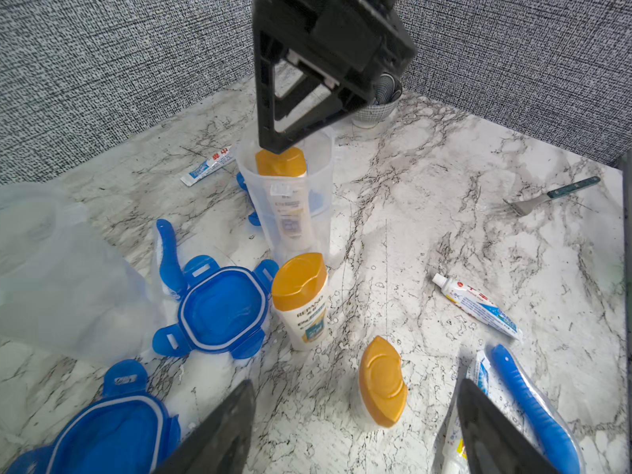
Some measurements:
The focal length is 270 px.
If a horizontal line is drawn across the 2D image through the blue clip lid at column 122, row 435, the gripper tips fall above it.
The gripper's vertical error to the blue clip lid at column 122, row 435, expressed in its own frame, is 13.3 cm down.
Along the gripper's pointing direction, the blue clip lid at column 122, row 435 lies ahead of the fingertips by 5.9 cm.
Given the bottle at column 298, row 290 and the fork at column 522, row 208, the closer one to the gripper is the bottle.
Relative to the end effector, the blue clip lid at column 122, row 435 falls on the left.
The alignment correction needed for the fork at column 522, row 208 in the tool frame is 24.6 cm right and 4.4 cm down.
